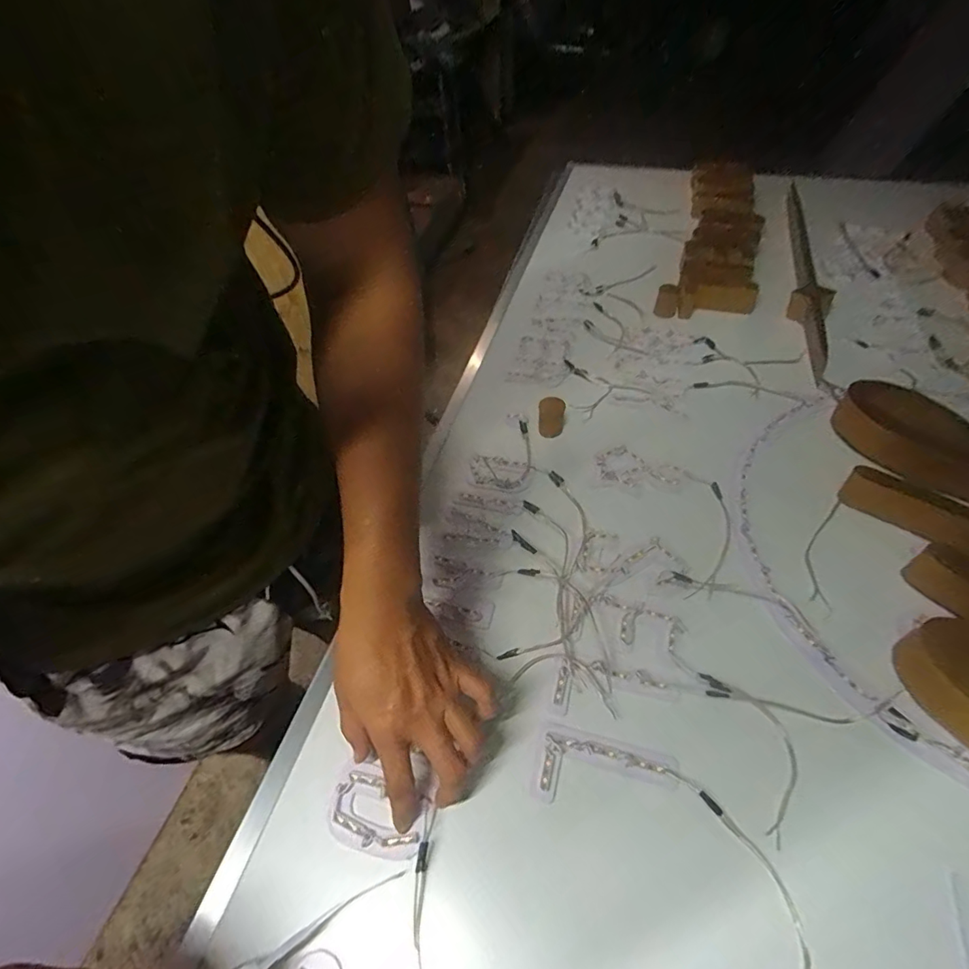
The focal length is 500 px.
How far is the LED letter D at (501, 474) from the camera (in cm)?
59.5
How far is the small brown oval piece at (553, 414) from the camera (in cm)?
63.6
